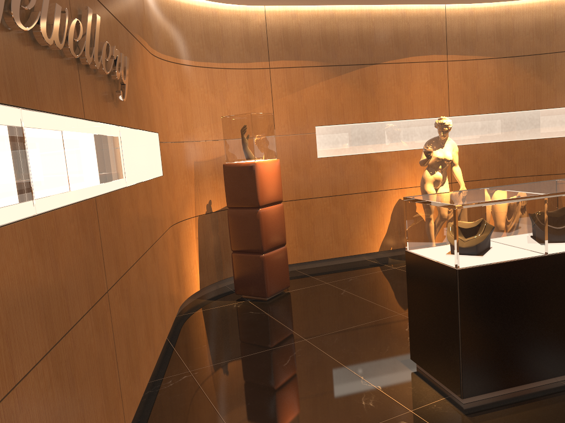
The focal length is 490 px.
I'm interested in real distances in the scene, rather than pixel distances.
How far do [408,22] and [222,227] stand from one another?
3632mm

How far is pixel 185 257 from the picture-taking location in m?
5.23

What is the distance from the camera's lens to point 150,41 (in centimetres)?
462

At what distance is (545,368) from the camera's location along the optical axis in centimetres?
305

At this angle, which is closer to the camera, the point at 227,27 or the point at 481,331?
the point at 481,331

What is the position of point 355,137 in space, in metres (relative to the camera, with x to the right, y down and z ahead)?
(0.96, -0.97, 6.42)

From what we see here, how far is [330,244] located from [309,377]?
10.3 ft

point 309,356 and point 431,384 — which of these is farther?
point 309,356

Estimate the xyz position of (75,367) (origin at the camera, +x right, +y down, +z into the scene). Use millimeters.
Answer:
(-886, 671, 2099)

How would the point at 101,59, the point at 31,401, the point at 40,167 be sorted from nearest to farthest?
the point at 31,401, the point at 40,167, the point at 101,59

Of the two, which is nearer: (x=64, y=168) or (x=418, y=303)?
(x=64, y=168)

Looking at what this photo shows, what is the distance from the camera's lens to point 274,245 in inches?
209

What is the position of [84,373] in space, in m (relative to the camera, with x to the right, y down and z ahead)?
(-0.89, 0.73, 2.19)

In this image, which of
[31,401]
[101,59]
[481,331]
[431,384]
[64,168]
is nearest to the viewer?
[31,401]

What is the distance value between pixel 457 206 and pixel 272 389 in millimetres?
1722

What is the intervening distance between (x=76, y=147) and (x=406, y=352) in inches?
108

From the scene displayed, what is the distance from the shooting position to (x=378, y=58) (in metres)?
6.38

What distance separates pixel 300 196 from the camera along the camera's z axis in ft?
20.7

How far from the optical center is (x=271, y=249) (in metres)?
5.29

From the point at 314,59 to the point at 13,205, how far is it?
16.5ft

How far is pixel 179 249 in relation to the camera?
16.7ft

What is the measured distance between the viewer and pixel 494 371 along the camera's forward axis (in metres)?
2.95

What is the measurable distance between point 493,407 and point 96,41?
309 cm
